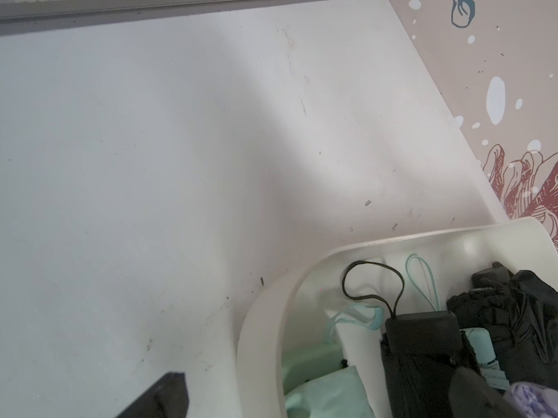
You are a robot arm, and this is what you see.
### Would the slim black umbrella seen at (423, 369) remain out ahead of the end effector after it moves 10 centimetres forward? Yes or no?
no

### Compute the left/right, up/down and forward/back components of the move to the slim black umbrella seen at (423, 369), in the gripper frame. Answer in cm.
7.7 right, 9.7 down and 7.8 forward

